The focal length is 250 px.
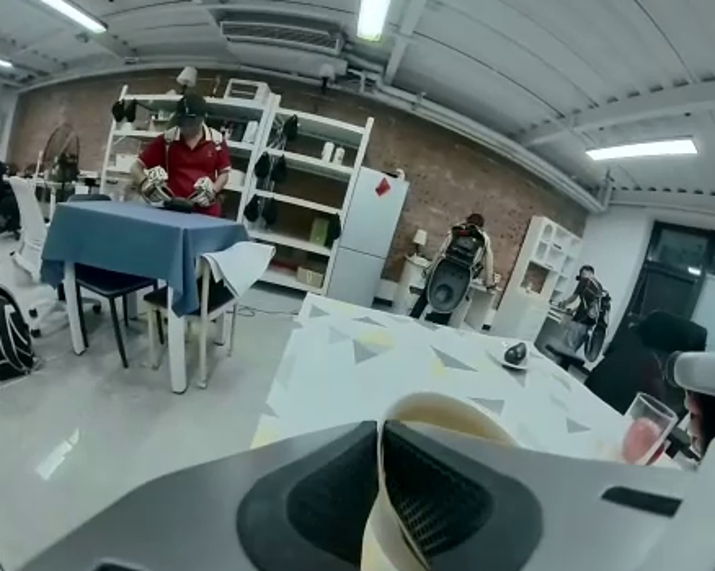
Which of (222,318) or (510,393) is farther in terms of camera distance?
(222,318)

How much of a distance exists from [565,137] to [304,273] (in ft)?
11.94

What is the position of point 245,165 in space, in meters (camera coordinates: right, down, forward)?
(-1.309, -1.403, 2.645)

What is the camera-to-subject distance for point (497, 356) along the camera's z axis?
19.80 inches

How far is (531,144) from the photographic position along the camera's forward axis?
8.367 ft

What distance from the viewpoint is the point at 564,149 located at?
2.52m

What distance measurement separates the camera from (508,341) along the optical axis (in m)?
0.65

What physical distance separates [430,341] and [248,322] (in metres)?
1.76

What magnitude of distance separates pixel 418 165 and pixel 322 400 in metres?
3.26

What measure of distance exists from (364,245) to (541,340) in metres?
3.09

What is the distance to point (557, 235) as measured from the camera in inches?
118.56

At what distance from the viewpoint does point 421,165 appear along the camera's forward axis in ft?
9.65

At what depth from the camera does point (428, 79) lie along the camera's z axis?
2389mm

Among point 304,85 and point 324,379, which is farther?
point 304,85

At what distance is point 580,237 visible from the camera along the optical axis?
332.6 cm

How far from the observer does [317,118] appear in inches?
84.99

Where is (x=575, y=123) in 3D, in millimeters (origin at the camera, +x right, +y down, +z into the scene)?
(2258, -1795, 1803)

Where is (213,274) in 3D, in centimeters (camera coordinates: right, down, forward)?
(-60.4, -5.0, 96.5)

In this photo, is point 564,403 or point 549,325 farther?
point 549,325

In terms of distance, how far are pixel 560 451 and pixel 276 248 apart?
10.002 ft

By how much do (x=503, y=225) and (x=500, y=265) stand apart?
0.58 m

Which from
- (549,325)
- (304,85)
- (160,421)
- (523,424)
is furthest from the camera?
(549,325)

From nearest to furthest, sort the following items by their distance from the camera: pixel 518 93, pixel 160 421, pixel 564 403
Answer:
pixel 564 403
pixel 160 421
pixel 518 93
